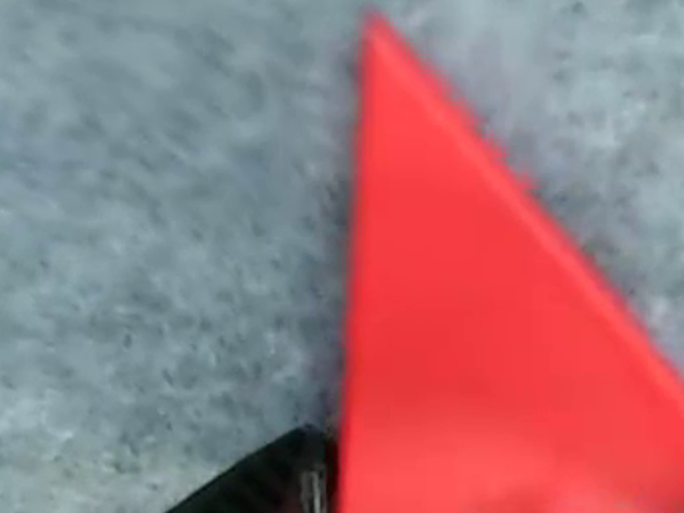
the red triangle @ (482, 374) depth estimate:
11.6 cm
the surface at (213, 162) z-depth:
11.7 cm
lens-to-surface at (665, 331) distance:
12.1 cm
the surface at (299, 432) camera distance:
12.6 cm
